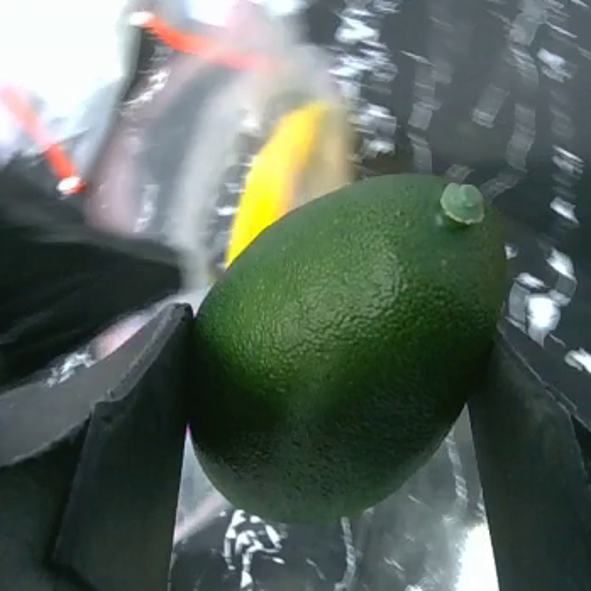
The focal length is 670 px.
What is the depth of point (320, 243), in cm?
11.9
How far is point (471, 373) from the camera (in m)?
0.123
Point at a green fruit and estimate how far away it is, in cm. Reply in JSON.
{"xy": [342, 329], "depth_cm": 11.2}
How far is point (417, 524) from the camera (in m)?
0.396
